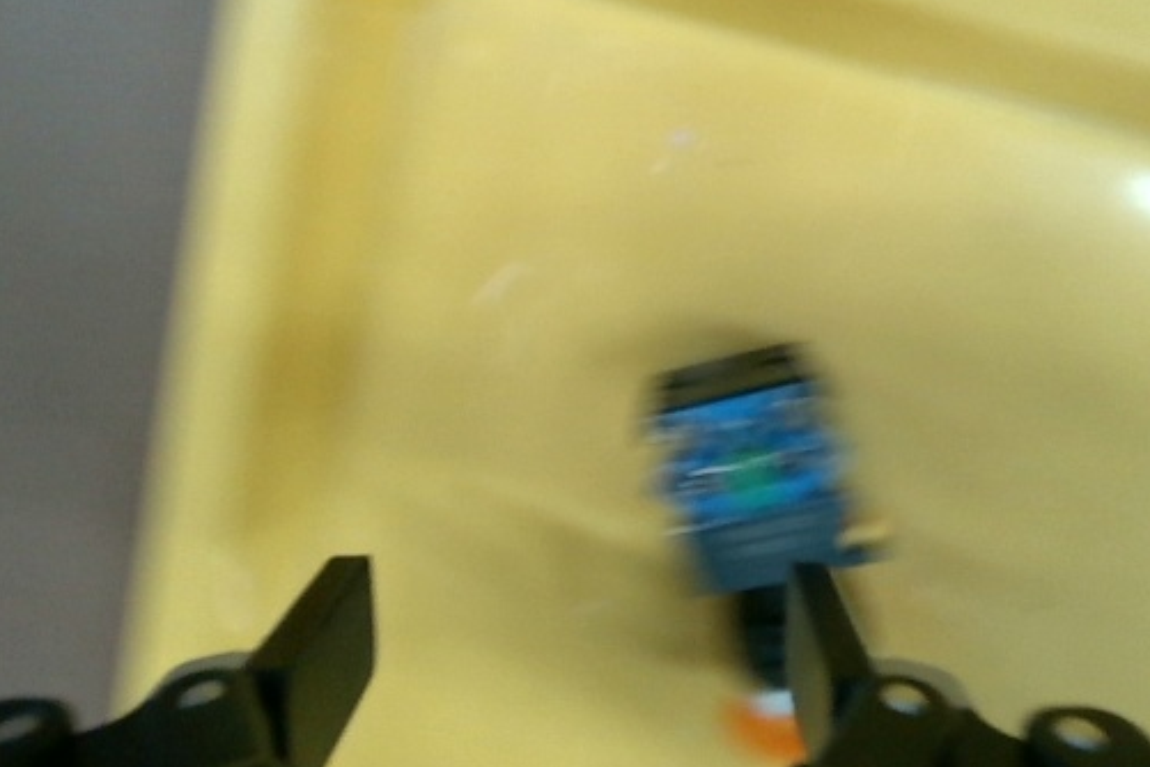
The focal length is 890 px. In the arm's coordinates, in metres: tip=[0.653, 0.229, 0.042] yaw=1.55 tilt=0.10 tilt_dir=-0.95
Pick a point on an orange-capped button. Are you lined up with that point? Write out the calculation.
Orange-capped button: pixel (756, 487)
Spot straight below the gripper: (608, 502)
Gap right in the image ≈ 0.033 m
Gap up in the image ≈ 0.017 m
Image right, in the arm's axes = (cos(yaw), sin(yaw)) = (cos(1.55), sin(1.55)) = (0.021, 1.000)
Image up, in the arm's axes = (-sin(yaw), cos(yaw)) = (-1.000, 0.021)
Move = gap right * image right + gap up * image up = 0.033 * (0.021, 1.000) + 0.017 * (-1.000, 0.021) = (-0.016, 0.033) m
Goal = tip + move = (0.653, 0.229) + (-0.016, 0.033) = (0.637, 0.262) m
Length of the move = sqrt((-0.016)^2 + 0.033^2) = 0.037 m
Lined up (within 0.02 m)? 0.037 >= 0.02, so no
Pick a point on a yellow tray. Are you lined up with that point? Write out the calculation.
Yellow tray: pixel (1054, 175)
Spot straight below the gripper: (608, 502)
Gap right in the image ≈ 0.094 m
Gap up in the image ≈ 0.074 m
Image right, in the arm's axes = (cos(yaw), sin(yaw)) = (cos(1.55), sin(1.55)) = (0.021, 1.000)
Image up, in the arm's axes = (-sin(yaw), cos(yaw)) = (-1.000, 0.021)
Move = gap right * image right + gap up * image up = 0.094 * (0.021, 1.000) + 0.074 * (-1.000, 0.021) = (-0.072, 0.096) m
Goal = tip + move = (0.653, 0.229) + (-0.072, 0.096) = (0.581, 0.325) m
Length of the move = sqrt((-0.072)^2 + 0.096^2) = 0.120 m
Lined up (within 0.02 m)? 0.120 >= 0.02, so no
